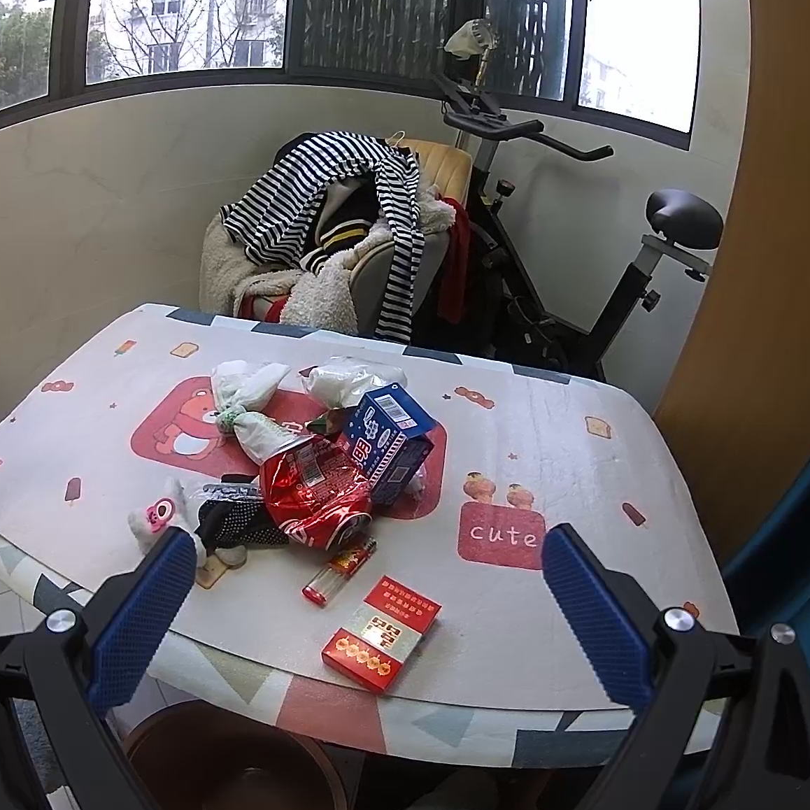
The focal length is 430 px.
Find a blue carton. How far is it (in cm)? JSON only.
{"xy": [390, 445], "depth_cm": 40.0}
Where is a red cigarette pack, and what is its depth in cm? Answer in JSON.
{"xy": [381, 641], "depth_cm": 29.3}
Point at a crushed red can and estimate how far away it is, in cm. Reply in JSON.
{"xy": [317, 498], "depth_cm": 38.6}
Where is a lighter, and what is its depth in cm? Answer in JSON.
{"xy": [339, 571], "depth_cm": 36.1}
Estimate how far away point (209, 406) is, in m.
0.55
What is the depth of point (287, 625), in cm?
32.2
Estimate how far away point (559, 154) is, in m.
1.12
